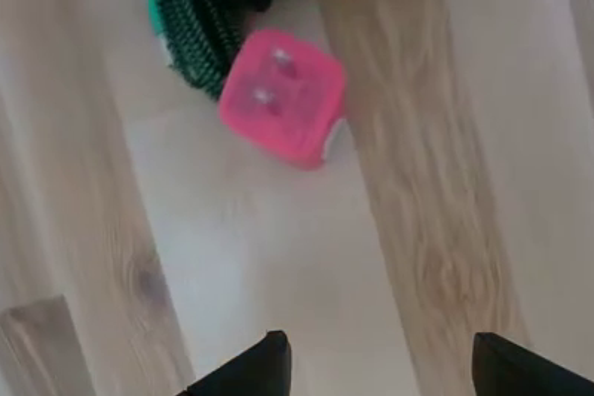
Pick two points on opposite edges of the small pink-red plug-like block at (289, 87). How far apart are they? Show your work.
True span ≈ 3.4 cm
Edges: (262, 147), (309, 45)
Span in the image = √((309 − 262)² + (147 − 45)²) = 112 px
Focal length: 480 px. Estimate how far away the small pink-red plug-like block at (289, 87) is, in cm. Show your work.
Depth = focal length × true span / span in the image = 480 × 3.4 / 112 = 14.6 cm
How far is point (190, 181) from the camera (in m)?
0.189
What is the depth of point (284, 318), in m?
0.192
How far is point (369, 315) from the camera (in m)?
0.191
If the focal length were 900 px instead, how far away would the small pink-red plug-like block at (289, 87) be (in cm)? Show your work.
Depth = focal length × true span / span in the image = 900 × 3.4 / 112 = 27.3 cm
